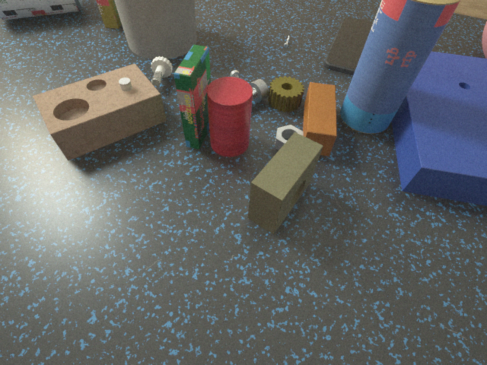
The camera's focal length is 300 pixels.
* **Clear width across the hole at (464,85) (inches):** 0.5
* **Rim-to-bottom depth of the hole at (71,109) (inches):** 0.4
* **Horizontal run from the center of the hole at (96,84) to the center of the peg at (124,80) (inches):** 1.2
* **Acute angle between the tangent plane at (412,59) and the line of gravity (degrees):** 0
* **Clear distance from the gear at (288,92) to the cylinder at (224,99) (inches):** 2.1
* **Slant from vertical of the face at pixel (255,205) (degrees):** 0
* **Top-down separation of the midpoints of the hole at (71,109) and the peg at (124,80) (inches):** 2.1
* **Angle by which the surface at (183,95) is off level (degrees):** 90
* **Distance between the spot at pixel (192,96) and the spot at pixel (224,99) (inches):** 1.0
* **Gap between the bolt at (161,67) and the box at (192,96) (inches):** 2.6
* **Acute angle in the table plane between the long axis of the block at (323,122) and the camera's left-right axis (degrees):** 81
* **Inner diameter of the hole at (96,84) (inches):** 0.7
